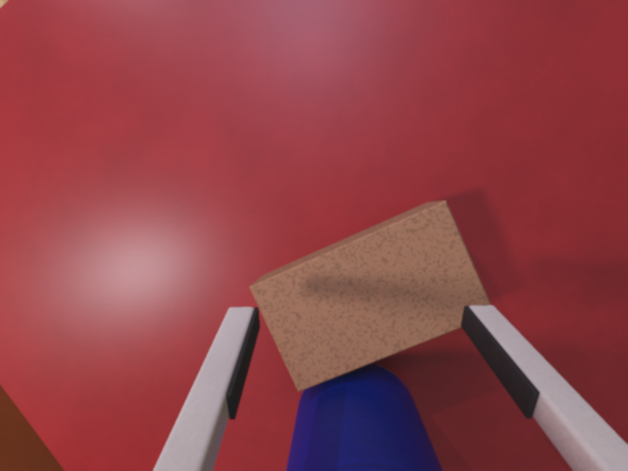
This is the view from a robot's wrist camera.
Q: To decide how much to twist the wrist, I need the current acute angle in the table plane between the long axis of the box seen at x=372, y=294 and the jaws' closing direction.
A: About 24°.
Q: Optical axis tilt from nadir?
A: About 6°.
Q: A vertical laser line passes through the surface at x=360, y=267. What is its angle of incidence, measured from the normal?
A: About 0°.
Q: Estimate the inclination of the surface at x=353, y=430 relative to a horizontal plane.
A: About 90°.
